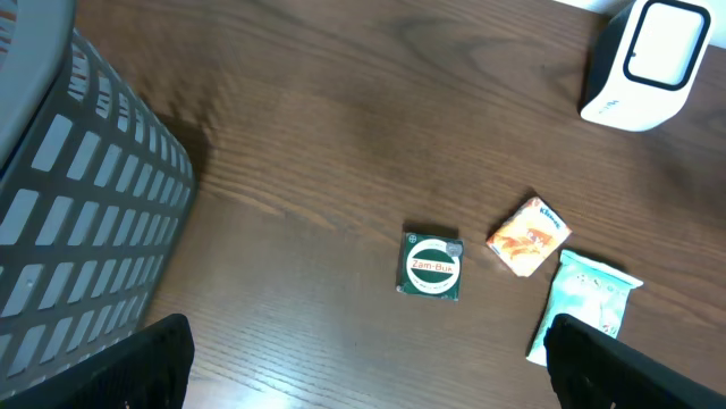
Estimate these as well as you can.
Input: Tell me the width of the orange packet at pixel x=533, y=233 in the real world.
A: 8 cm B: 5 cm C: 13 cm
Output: A
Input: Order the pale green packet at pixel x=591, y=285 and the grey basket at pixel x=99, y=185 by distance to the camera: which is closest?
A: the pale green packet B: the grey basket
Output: B
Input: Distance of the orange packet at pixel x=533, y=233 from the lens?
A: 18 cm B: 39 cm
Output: B
